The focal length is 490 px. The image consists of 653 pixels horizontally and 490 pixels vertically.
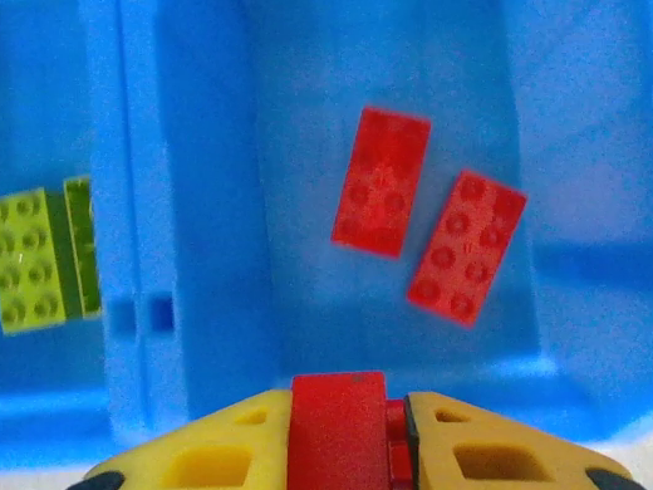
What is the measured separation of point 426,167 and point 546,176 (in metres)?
0.057

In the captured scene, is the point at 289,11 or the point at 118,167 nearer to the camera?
the point at 118,167

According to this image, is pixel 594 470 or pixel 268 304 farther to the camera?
pixel 268 304

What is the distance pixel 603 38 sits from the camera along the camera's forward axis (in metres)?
0.149

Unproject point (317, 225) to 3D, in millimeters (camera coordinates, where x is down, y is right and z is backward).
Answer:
(-10, -4, -243)

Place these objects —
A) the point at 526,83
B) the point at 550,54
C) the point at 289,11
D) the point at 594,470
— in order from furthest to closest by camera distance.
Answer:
the point at 289,11 → the point at 526,83 → the point at 550,54 → the point at 594,470

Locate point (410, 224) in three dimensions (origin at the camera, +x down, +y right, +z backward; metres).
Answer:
(-0.010, 0.041, -0.238)

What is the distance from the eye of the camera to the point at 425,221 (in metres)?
0.237

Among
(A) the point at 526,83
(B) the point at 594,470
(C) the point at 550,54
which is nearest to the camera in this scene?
(B) the point at 594,470

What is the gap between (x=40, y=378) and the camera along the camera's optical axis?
0.830 feet

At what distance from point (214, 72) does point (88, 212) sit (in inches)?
3.86

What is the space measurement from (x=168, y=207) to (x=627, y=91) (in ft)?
0.444

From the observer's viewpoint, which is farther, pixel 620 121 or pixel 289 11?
pixel 289 11

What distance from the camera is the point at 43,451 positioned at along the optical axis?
199 mm

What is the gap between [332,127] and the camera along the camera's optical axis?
0.797ft

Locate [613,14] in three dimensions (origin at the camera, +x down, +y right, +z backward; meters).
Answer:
(-0.069, 0.086, -0.142)

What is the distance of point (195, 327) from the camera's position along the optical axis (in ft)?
0.478

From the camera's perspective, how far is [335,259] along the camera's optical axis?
24.1cm

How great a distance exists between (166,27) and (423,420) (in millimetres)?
130

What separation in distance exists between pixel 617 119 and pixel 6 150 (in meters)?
0.278

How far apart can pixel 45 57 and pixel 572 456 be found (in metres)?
0.291

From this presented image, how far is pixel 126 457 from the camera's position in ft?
0.225

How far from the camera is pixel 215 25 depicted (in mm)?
192
